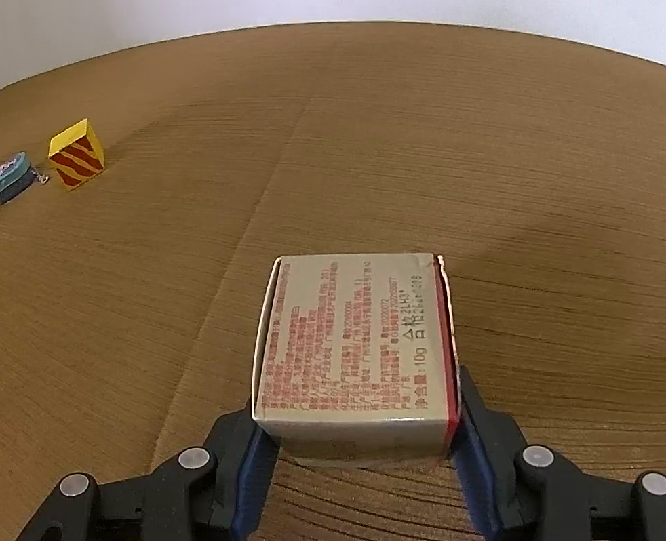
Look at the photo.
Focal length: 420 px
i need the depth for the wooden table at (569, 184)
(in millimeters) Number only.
208
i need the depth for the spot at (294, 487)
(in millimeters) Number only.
136
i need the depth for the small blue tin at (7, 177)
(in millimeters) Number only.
285
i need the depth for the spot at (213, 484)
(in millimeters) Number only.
74
